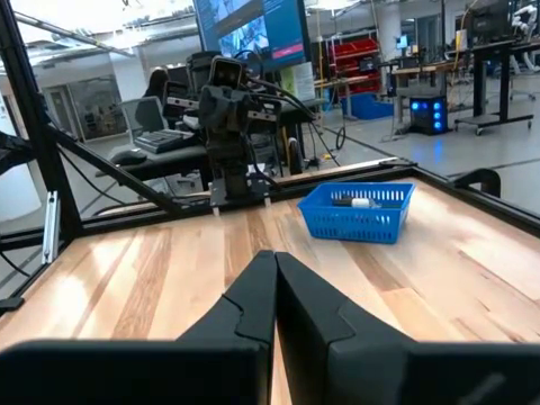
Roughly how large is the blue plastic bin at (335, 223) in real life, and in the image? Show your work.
Actual size ~ 14.5 cm
Edge pixels: (300, 209), (406, 214)
Size in the image = sqrt((406 - 300)**2 + (214 - 209)**2) = 106 px
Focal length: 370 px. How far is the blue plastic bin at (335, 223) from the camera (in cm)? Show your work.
Depth = focal length * actual size / size in the image = 370 * 14.5 / 106 = 50.6 cm
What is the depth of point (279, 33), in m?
1.05
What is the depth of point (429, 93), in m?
4.72
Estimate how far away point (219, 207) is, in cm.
74.1
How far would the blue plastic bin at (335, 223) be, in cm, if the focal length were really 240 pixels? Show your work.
Depth = focal length * actual size / size in the image = 240 * 14.5 / 106 = 32.8 cm
